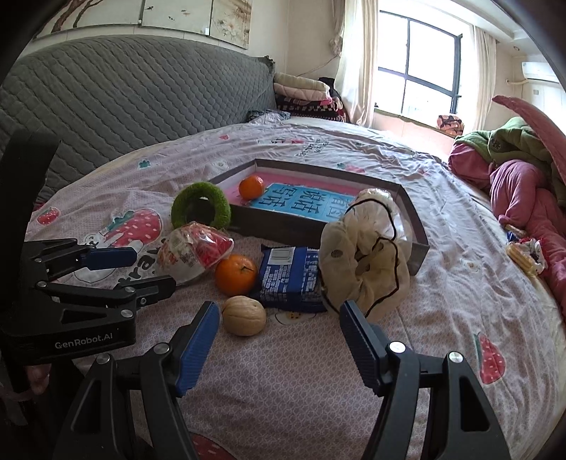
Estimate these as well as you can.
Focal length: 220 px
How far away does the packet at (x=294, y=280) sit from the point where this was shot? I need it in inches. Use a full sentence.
From the viewpoint of this photo, the packet at (x=294, y=280) is 6.8 inches away.
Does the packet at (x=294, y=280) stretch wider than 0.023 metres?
Yes.
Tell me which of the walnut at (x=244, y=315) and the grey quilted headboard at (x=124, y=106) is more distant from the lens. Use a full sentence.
Measured from the camera, the farther of the walnut at (x=244, y=315) and the grey quilted headboard at (x=124, y=106) is the grey quilted headboard.
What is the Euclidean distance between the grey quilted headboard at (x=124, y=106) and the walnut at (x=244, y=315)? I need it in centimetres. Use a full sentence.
Going straight from the grey quilted headboard at (x=124, y=106) to the walnut at (x=244, y=315) covers 86.3 centimetres.
